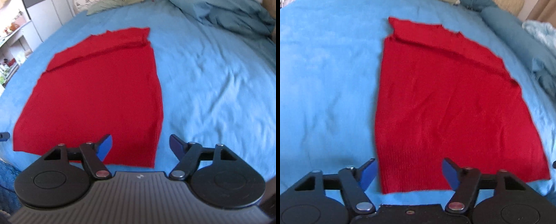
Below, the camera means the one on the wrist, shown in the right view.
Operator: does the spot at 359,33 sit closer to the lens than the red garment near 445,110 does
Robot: no
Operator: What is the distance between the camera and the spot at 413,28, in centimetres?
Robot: The depth is 43.5 centimetres.
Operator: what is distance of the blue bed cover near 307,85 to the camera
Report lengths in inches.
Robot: That's 7.9 inches.
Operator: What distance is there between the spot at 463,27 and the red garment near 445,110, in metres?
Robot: Somewhere around 0.625 metres.
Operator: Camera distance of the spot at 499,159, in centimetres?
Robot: 24.4 centimetres.
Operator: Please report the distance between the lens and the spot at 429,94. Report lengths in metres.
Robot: Roughly 0.277 metres.
